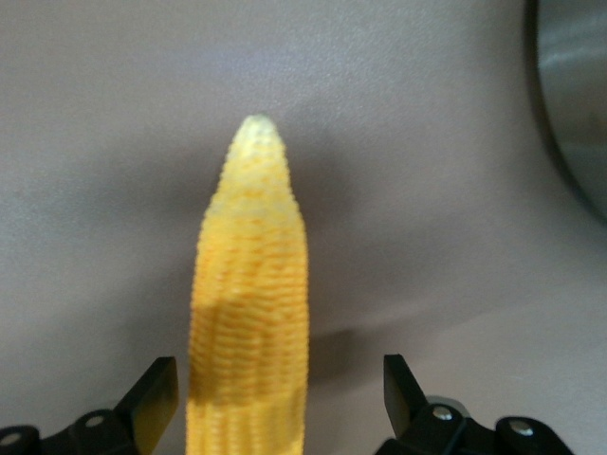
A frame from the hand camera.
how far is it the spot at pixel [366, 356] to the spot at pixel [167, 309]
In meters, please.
0.095 meters
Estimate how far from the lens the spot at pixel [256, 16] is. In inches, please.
5.2 inches
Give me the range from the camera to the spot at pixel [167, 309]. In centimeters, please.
16.0 centimeters
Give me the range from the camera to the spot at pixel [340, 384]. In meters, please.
0.178 meters
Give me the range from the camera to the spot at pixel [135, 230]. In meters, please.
0.149 meters
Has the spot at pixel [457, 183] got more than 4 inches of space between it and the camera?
yes
